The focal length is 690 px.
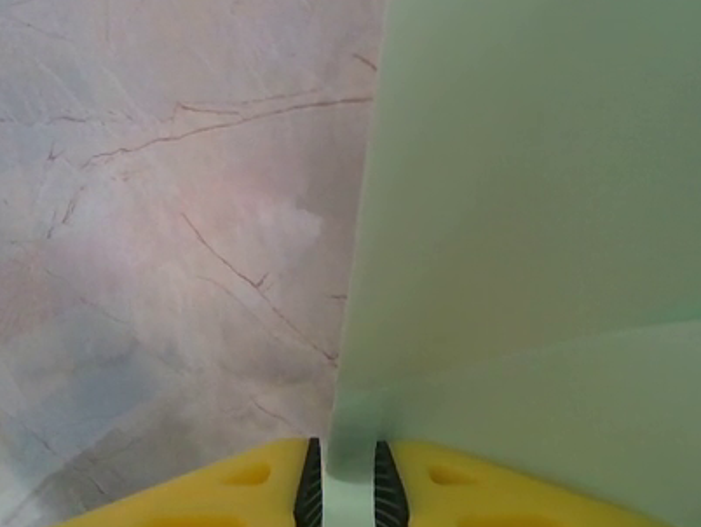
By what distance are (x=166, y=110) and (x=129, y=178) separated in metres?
0.017

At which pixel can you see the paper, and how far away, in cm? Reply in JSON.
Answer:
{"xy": [628, 229], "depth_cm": 6.0}

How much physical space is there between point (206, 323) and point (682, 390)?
70 millimetres

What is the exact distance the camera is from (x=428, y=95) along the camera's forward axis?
2.60 inches

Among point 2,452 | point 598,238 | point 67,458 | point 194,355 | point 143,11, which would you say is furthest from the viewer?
point 2,452

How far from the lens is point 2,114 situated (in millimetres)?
124

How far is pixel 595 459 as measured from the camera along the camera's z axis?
0.072 metres

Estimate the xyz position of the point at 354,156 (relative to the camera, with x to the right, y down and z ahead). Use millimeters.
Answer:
(0, -12, 77)

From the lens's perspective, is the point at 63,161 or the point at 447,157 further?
the point at 63,161

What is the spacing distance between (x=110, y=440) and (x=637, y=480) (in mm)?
115

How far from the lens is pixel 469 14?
60mm

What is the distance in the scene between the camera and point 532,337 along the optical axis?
0.070m

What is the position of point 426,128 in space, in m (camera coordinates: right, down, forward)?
(0.008, -0.013, 0.068)

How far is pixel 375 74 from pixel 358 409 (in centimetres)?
4.5

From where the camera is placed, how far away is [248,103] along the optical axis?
84 millimetres

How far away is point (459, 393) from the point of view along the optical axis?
0.080m

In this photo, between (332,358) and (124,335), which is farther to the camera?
(124,335)

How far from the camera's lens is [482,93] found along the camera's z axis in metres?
0.062
